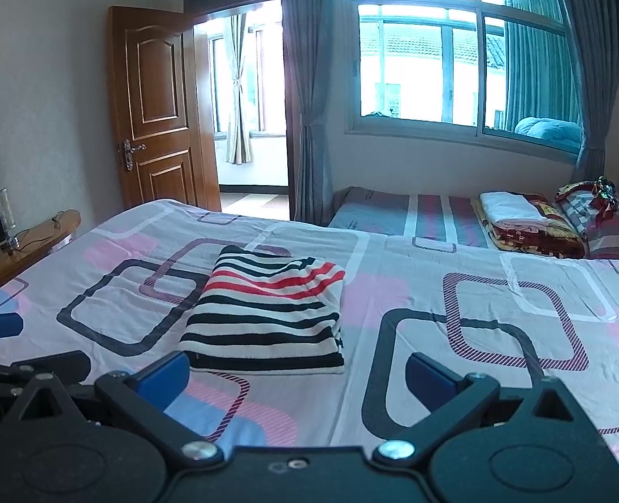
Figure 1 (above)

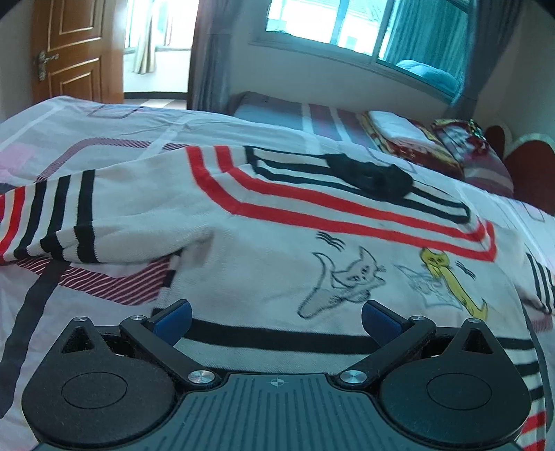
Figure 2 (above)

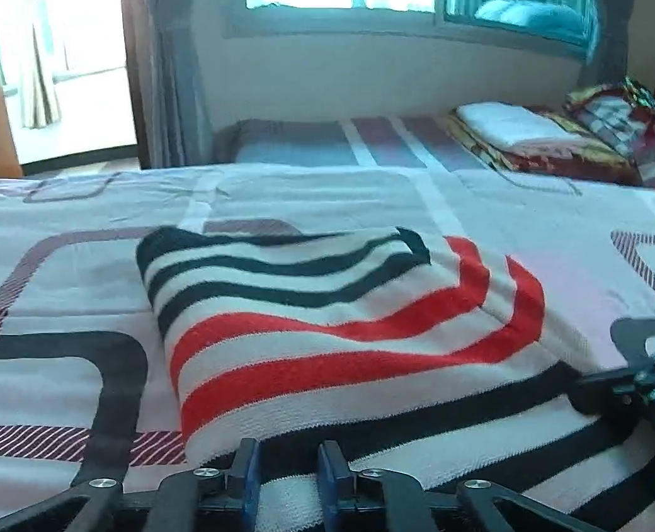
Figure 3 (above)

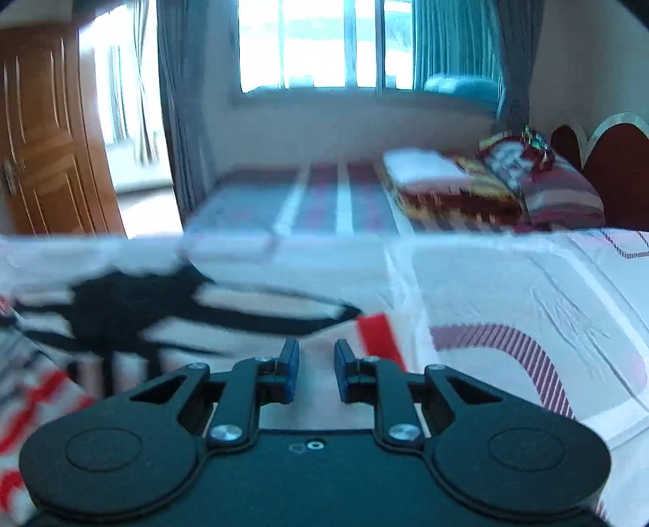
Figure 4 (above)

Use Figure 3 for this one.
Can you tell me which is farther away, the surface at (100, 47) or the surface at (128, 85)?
surface at (100, 47)
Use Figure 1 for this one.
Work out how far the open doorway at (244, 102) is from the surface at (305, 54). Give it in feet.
6.9
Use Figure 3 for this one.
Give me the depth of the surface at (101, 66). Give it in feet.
9.6
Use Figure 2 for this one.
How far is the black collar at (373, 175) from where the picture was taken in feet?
1.2
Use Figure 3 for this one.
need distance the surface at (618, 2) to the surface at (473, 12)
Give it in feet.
2.3
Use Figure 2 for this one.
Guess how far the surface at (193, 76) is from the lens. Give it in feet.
4.7
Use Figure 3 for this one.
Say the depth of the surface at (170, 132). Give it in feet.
5.3
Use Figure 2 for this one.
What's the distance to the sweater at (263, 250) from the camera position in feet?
0.8
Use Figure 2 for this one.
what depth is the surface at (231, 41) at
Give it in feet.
4.2
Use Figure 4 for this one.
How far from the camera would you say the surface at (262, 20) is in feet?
4.1
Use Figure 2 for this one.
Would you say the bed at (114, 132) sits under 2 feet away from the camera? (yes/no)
Yes
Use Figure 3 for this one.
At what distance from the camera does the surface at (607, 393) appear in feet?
0.6
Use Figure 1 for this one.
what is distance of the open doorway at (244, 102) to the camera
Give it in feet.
11.9
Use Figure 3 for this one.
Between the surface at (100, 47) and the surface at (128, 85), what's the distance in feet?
5.8
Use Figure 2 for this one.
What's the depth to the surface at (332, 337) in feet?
0.6
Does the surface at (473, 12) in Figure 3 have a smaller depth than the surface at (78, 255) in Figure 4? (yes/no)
No
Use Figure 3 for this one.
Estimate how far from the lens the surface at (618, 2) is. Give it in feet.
5.2
